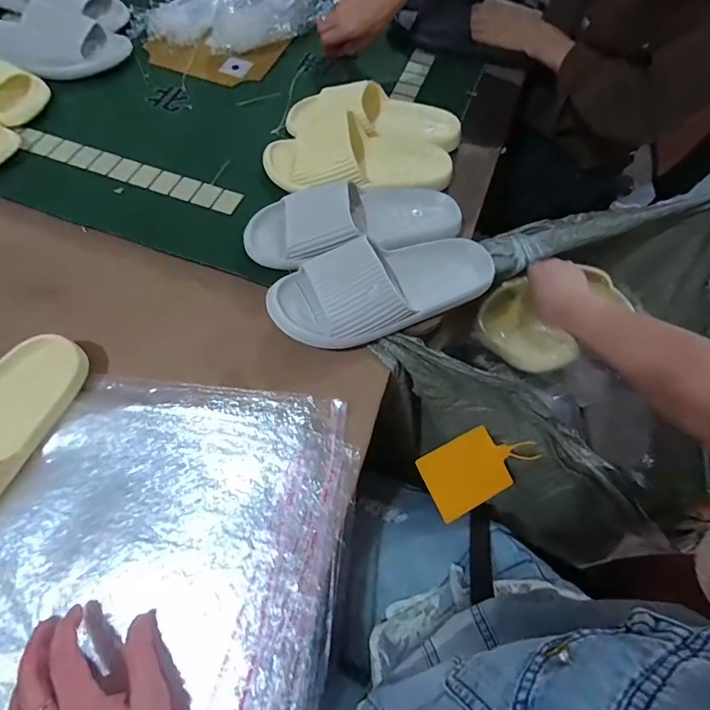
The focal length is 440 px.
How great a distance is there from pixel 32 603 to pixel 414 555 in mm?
374

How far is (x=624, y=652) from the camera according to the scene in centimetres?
21.7

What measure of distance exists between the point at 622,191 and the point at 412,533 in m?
1.638

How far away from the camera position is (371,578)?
516 millimetres

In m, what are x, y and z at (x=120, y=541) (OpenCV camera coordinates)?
(-0.212, 0.169, 0.409)

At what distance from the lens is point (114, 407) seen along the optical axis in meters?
0.462

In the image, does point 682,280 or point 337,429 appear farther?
point 682,280

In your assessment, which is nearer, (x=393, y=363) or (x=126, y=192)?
(x=393, y=363)

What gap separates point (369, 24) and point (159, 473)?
71.5 centimetres

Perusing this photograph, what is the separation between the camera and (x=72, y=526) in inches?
16.19

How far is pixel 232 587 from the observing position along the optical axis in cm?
39.5

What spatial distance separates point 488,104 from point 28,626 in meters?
0.920

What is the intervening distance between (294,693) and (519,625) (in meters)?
0.192

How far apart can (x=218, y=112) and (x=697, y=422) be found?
71.5 cm

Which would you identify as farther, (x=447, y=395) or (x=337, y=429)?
(x=447, y=395)

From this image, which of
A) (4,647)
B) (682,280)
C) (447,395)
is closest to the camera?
(4,647)

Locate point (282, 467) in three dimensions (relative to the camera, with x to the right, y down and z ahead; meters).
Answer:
(-0.071, 0.110, 0.436)

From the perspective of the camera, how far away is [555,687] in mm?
216

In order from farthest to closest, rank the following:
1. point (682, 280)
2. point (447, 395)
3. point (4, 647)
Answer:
point (682, 280), point (447, 395), point (4, 647)

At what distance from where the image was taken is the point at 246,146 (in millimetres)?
619

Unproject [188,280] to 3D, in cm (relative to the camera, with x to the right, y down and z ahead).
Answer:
(-20.6, -9.3, 54.8)

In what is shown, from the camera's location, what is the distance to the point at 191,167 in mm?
611

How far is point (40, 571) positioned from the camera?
1.300ft
